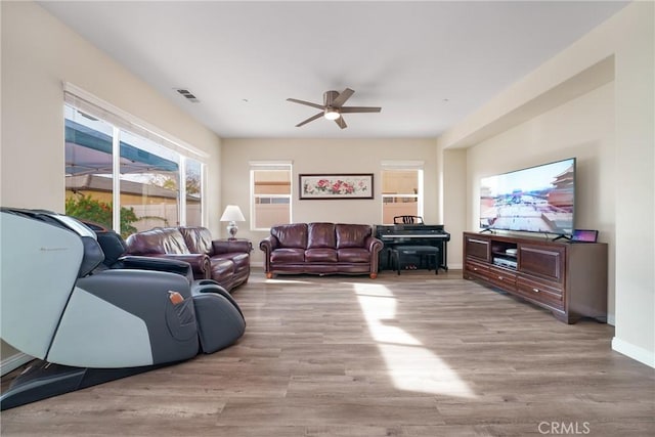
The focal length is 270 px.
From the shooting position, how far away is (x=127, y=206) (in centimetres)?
314

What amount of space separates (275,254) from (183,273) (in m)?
2.30

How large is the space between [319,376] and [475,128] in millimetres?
4026

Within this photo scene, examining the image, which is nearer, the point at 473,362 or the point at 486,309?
the point at 473,362

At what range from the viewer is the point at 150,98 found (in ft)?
10.8

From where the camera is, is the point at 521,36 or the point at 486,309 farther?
the point at 486,309

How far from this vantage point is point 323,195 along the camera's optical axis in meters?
5.56

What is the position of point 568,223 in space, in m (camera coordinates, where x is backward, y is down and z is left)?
(-2.78, 0.05, -2.47)

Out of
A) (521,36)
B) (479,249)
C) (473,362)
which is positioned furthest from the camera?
(479,249)

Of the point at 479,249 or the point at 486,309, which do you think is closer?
the point at 486,309

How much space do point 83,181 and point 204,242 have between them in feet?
5.47

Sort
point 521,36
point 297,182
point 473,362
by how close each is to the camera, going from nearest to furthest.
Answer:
point 473,362 → point 521,36 → point 297,182

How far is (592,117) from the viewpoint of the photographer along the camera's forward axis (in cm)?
276

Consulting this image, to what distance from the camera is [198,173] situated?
474 cm

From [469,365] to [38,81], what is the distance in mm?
3681

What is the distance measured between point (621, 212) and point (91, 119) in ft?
15.0

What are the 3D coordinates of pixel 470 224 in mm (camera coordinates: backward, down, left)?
(-5129, 116, -2699)

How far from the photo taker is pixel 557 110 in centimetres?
317

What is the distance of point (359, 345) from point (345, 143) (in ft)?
13.8

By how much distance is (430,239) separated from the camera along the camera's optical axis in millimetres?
5113

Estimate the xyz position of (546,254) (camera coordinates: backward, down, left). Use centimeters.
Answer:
(-276, 36, -222)

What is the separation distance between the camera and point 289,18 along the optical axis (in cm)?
210

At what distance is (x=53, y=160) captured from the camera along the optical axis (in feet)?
6.98
